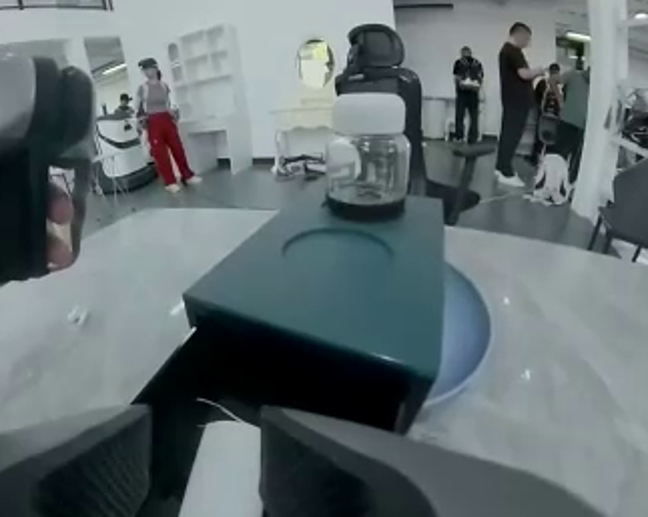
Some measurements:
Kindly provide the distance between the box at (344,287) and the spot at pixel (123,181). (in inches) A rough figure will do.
Close to 162 in.
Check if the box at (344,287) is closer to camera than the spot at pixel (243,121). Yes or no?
Yes.
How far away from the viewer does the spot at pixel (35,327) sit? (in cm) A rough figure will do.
That's 26 cm.
